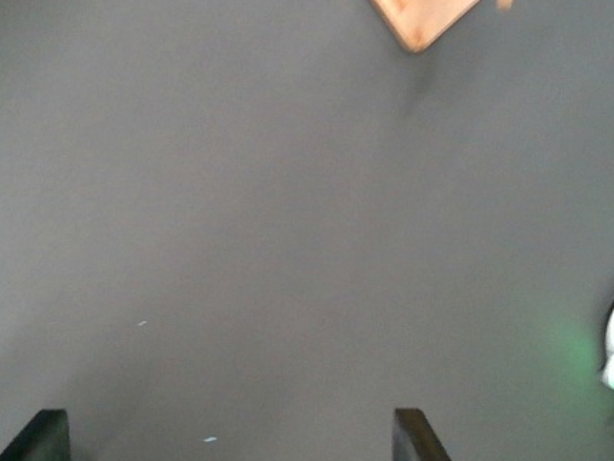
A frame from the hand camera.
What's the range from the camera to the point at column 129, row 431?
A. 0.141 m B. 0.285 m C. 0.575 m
C

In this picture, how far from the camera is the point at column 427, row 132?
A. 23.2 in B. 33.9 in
A

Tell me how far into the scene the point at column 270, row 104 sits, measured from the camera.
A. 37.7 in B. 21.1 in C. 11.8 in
B

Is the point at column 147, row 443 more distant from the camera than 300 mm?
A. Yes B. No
A

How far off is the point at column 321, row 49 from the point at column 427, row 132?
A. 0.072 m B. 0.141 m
B

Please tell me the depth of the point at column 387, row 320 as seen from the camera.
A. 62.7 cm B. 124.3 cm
A

